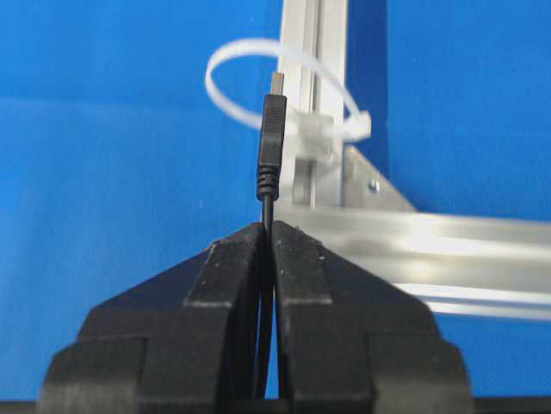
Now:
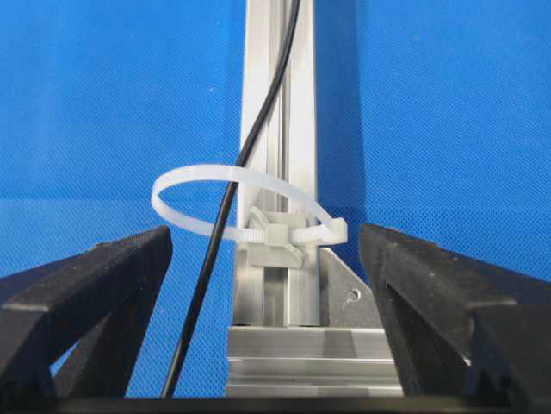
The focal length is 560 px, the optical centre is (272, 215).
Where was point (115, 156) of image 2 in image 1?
[160, 70]
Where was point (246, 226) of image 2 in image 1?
hidden
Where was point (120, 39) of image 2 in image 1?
out of view
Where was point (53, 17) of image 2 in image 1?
out of view
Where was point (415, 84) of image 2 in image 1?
[438, 23]
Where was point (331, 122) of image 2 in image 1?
[358, 52]
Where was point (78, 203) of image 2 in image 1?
[125, 108]
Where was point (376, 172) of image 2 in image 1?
[398, 96]
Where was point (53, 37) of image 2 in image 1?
out of view
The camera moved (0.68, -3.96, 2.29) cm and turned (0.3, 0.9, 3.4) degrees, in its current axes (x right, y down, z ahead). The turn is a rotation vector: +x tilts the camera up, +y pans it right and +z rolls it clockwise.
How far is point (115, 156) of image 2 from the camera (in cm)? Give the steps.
In image 1: (160, 70)
Lens distortion: small
Without the rotation = (160, 70) rotated by (-0.3, -0.9, -3.4) degrees = (143, 80)
Disparity in y = 80 - 156 = -76 px
Pixels from centre = 80 - 215 = -135 px
Depth = (focal length * move down - pixels from centre * move ahead) / disparity = (560 * (-3.96) - (-135) * 2.29) / (-76) = (-2217.6 - (-309.15)) / (-76) = -1908.45 / (-76) = 25.1 cm
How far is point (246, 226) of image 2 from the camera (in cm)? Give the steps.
In image 1: hidden, so can't triangulate
Depth: about 20.2 cm
